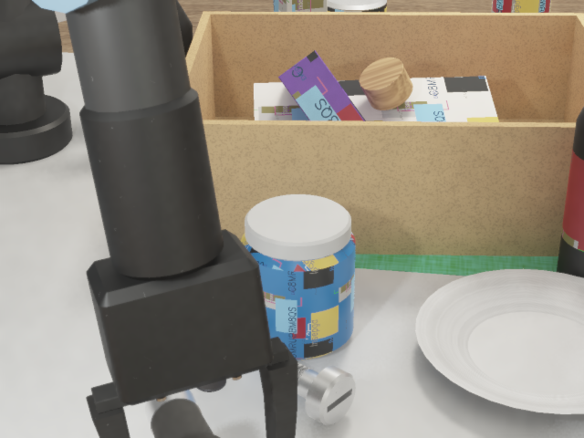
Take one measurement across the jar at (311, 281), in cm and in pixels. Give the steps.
Physical span ≈ 11.9 cm
Endpoints: (285, 195), (333, 350)
Apparent span = √((333 - 285)² + (350 - 195)²) = 162 px
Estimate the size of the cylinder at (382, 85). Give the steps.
Physical span ≈ 4.3 cm
Endpoints: (365, 94), (407, 73)
Apparent span = √((407 - 365)² + (94 - 73)²) = 47 px
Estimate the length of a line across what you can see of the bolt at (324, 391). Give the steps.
Physical span ≈ 3.6 cm
Endpoints: (322, 422), (327, 367)
Apparent span = √((327 - 322)² + (422 - 367)²) = 55 px
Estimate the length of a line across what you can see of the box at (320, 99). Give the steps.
Physical span ≈ 3.9 cm
Endpoints: (303, 112), (340, 85)
Apparent span = √((340 - 303)² + (112 - 85)²) = 46 px
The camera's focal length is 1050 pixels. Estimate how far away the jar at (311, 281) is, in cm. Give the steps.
Distance = focal length · physical span / apparent span = 1050 · 11.9 / 162 = 77.1 cm
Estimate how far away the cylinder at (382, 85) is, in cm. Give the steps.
Distance = focal length · physical span / apparent span = 1050 · 4.3 / 47 = 96.1 cm
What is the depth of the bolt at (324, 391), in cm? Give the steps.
Distance = focal length · physical span / apparent span = 1050 · 3.6 / 55 = 68.7 cm
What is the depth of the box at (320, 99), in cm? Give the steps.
Distance = focal length · physical span / apparent span = 1050 · 3.9 / 46 = 89.0 cm
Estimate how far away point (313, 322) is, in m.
0.74
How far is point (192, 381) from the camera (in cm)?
44.7
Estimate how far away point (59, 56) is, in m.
1.05
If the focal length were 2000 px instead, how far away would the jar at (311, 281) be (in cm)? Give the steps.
Distance = focal length · physical span / apparent span = 2000 · 11.9 / 162 = 146.9 cm
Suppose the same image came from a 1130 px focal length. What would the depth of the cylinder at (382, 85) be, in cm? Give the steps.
Distance = focal length · physical span / apparent span = 1130 · 4.3 / 47 = 103.4 cm
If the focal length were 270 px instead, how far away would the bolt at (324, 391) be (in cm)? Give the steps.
Distance = focal length · physical span / apparent span = 270 · 3.6 / 55 = 17.7 cm
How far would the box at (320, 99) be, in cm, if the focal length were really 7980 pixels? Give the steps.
Distance = focal length · physical span / apparent span = 7980 · 3.9 / 46 = 676.6 cm
